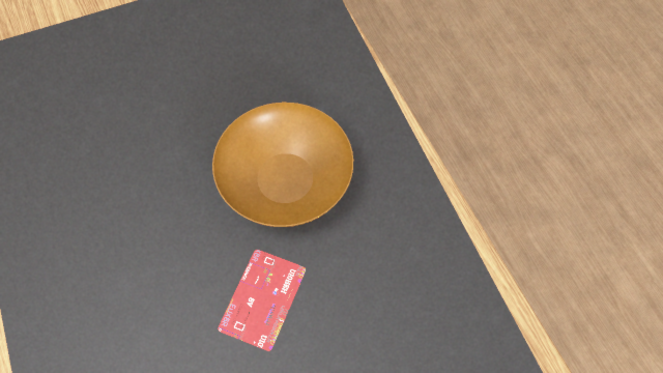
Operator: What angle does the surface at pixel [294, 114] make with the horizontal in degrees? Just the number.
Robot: 51
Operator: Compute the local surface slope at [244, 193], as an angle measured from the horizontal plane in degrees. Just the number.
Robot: 34
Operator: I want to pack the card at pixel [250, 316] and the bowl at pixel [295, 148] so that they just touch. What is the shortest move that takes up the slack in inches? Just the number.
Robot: 1.2
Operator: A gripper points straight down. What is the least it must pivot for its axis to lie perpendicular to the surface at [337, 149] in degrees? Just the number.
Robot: 44
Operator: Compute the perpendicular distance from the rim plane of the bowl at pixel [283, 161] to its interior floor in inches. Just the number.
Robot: 1.4
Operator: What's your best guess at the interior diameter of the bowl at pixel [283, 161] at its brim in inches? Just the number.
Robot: 5.3
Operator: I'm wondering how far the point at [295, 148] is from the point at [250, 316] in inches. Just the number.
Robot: 7.1
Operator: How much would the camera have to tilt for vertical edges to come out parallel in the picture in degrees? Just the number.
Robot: 64
